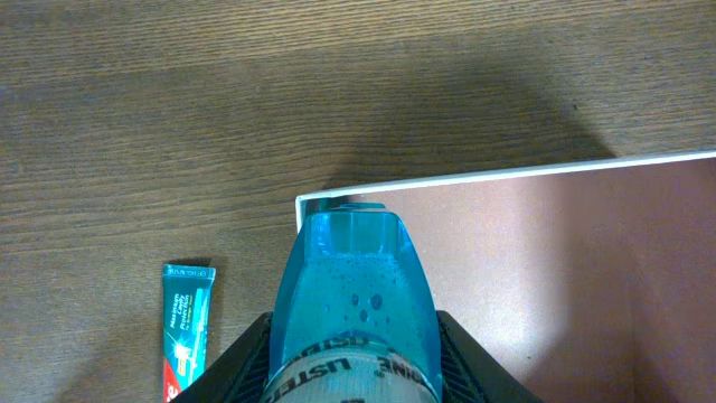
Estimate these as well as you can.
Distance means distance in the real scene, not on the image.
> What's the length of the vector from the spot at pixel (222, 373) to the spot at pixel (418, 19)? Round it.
22 centimetres.
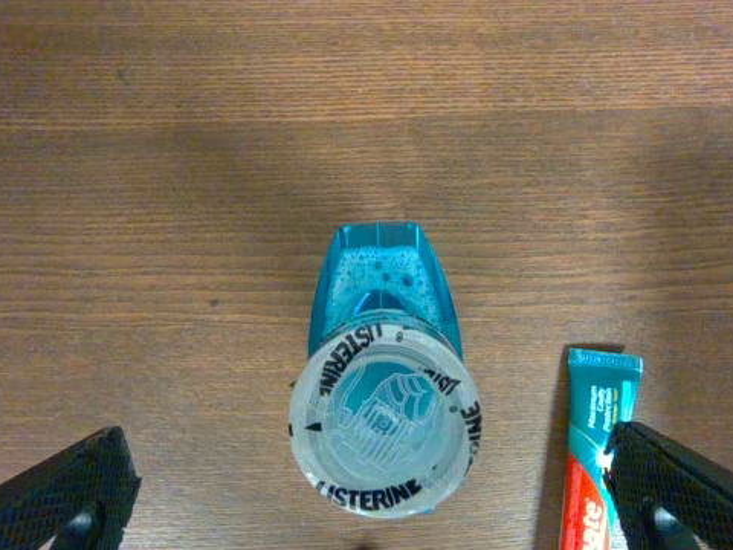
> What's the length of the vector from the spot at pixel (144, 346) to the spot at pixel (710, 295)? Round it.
29 centimetres.
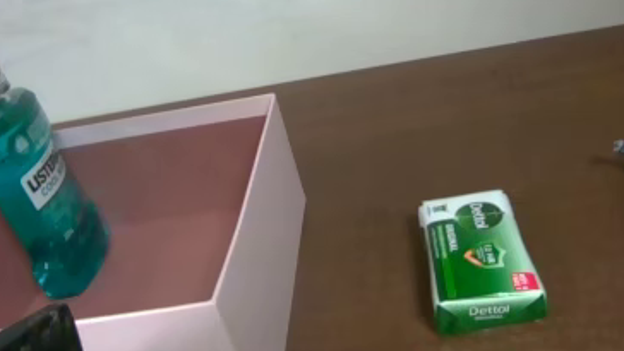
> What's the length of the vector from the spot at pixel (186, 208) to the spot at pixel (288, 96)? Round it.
21 centimetres.
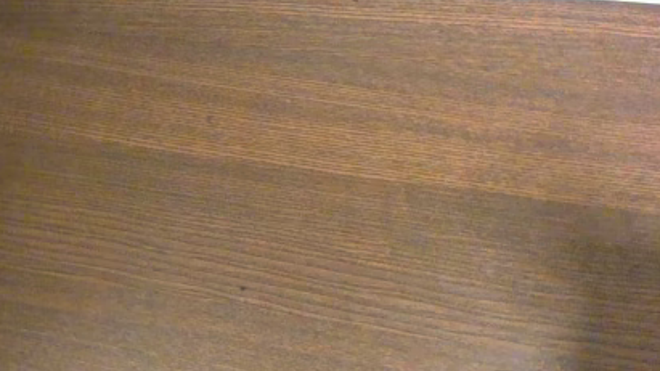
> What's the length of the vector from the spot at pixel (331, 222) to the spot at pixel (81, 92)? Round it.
22 centimetres.
